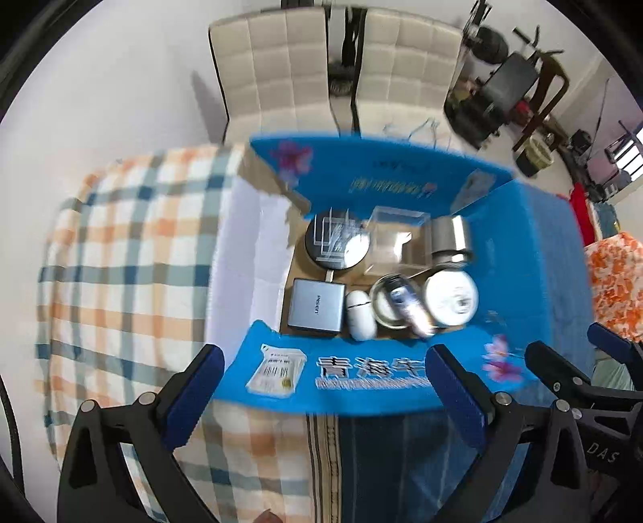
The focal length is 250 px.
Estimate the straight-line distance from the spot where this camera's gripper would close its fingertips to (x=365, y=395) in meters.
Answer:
0.088

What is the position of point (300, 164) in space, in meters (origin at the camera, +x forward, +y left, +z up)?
(0.255, 0.024, 0.121)

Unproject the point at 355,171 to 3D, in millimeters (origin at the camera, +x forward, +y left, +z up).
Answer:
(261, -37, 116)

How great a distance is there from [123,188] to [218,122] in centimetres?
90.5

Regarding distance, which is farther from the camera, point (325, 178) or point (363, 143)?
point (325, 178)

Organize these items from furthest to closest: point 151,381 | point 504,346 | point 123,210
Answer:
point 123,210, point 151,381, point 504,346

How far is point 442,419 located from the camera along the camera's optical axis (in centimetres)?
25.5

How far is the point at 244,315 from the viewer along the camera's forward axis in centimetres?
24.0

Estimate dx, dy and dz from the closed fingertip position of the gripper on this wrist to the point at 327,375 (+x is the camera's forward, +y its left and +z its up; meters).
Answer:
(0.079, -0.005, -0.058)

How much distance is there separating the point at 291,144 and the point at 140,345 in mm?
335

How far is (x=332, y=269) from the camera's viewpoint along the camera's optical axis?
0.913 ft

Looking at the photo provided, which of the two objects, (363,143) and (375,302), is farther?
(375,302)

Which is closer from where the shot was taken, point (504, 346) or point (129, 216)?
point (504, 346)

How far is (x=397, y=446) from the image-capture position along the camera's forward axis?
0.246 m

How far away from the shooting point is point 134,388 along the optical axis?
253 millimetres

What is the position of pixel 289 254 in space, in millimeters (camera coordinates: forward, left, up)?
(302, 40, 24)

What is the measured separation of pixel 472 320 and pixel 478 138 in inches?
64.24

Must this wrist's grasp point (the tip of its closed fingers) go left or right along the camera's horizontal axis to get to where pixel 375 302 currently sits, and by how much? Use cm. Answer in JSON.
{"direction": "right", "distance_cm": 6.0}

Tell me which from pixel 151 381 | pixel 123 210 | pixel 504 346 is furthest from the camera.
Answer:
pixel 123 210

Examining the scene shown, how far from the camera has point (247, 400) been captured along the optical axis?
165 mm

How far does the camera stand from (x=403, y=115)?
790 mm

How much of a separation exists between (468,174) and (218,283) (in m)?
0.300

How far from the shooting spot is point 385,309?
26.8 centimetres

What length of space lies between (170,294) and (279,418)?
21.5 cm

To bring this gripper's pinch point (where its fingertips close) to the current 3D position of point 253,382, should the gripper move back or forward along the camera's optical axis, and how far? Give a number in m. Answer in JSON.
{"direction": "forward", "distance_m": 0.058}

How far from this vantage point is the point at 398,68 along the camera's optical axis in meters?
0.657

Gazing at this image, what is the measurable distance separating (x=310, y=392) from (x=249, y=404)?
0.050m
